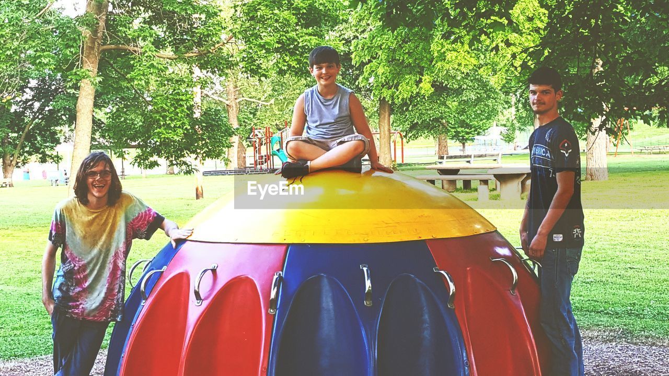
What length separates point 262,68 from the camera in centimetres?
1714

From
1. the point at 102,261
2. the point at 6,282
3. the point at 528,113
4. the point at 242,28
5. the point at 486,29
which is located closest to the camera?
the point at 102,261

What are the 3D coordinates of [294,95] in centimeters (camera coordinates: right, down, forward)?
(-234, -540, 3762)

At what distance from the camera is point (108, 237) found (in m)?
3.85

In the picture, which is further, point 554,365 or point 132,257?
point 132,257

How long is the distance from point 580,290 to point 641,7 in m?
4.12

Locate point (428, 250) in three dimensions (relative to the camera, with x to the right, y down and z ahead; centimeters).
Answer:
(51, 34, 346)

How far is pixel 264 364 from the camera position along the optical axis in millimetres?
3152

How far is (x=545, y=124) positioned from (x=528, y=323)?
118 cm

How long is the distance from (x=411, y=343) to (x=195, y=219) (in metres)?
1.62

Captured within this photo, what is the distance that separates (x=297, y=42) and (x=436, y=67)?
28.5 ft

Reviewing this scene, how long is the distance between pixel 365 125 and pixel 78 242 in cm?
188

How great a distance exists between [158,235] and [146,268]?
11915 mm

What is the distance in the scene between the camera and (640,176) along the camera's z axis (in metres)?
24.8

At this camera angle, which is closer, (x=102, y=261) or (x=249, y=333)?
(x=249, y=333)

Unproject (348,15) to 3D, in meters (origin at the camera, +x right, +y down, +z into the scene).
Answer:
(0.55, -6.64, 24.78)

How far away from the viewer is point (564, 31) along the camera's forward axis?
731cm

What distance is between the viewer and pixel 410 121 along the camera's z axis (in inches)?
1259

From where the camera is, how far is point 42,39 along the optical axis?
13.7 meters

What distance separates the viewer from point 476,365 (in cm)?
330

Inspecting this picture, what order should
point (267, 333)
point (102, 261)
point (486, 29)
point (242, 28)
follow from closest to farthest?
point (267, 333)
point (102, 261)
point (486, 29)
point (242, 28)

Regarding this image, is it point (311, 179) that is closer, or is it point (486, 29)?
point (311, 179)

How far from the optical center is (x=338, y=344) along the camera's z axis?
3.24 m
